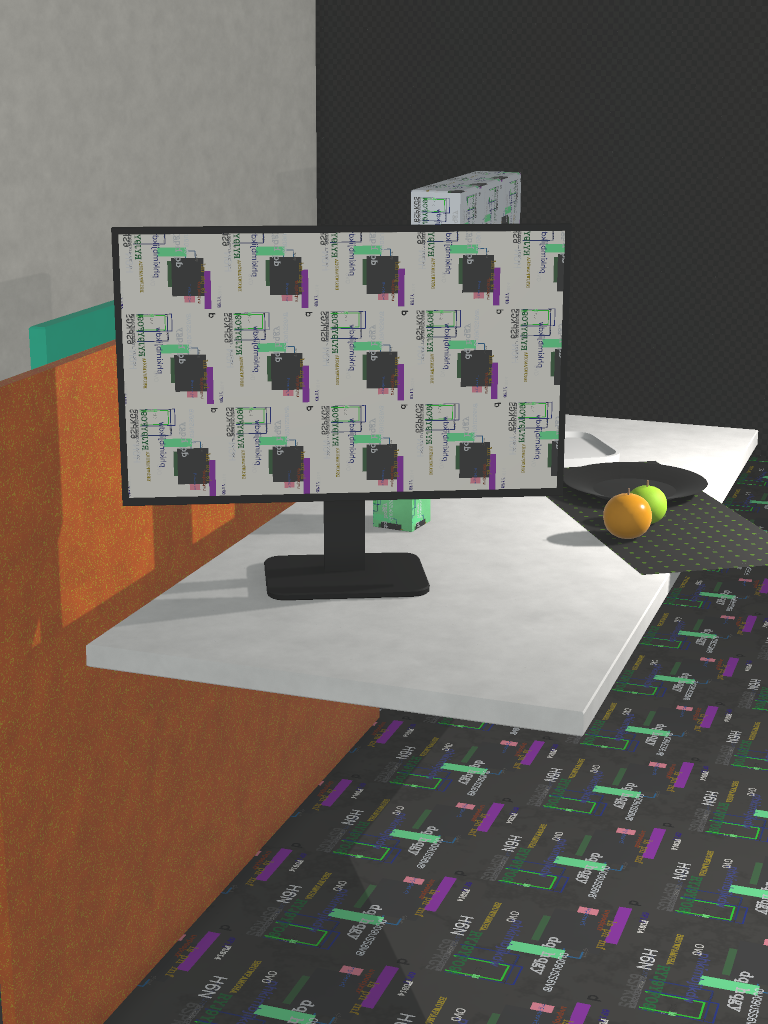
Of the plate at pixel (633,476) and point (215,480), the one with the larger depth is the plate at pixel (633,476).
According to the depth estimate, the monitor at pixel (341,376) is 2.28 m from the camera.
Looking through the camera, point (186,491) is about 2.30 m away.
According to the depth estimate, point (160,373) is 2.26 m from the camera.
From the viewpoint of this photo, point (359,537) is 2.36 m away.
